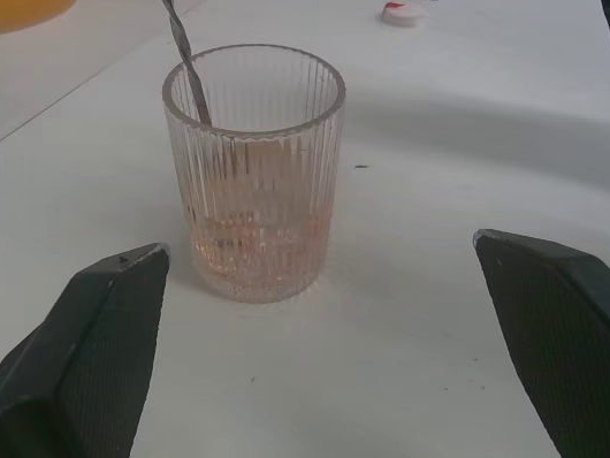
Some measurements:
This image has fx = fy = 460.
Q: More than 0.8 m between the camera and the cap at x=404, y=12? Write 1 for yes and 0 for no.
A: 0
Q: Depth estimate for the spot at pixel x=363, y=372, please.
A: 0.184 m
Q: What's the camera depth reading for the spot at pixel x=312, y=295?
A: 0.211 m
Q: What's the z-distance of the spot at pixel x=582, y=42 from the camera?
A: 0.417 m
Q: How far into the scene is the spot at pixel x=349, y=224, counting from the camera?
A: 0.244 m
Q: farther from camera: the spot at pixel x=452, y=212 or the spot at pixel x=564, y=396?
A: the spot at pixel x=452, y=212
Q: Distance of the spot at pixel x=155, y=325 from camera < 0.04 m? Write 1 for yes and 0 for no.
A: 0
